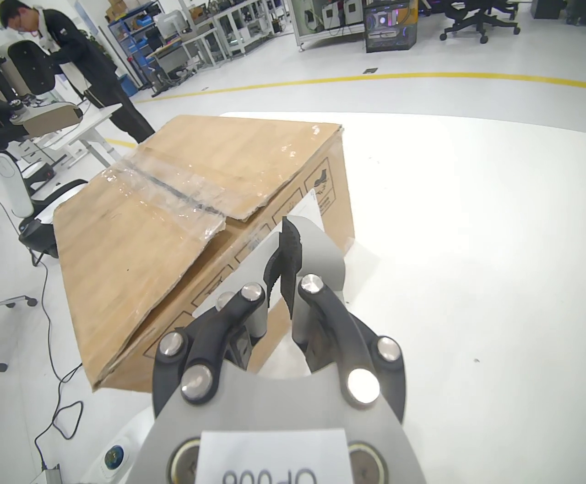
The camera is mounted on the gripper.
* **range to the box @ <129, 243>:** 170mm
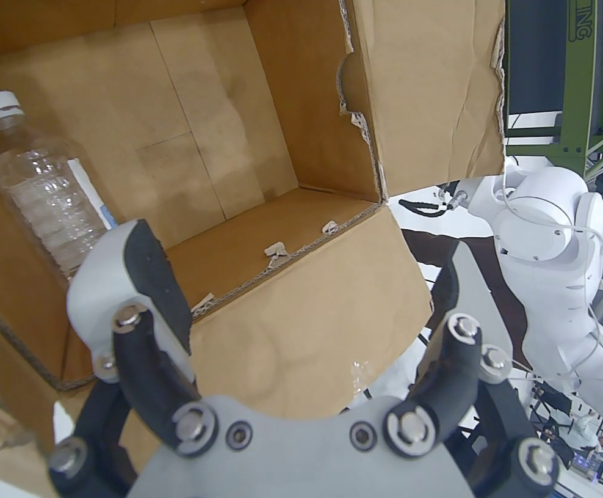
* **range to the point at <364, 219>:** 272mm
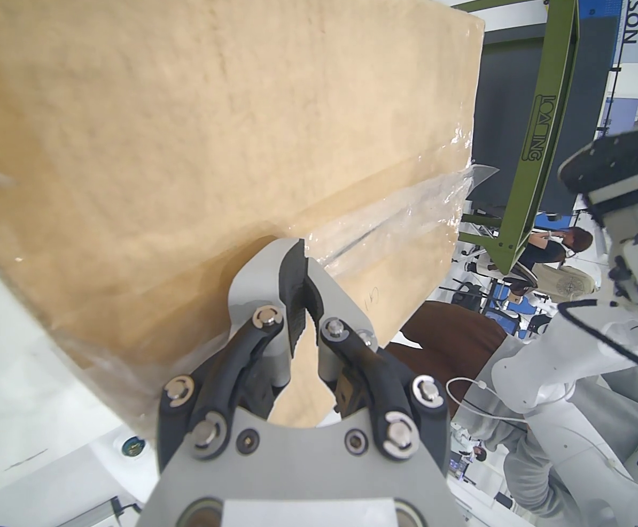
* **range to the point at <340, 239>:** 154mm
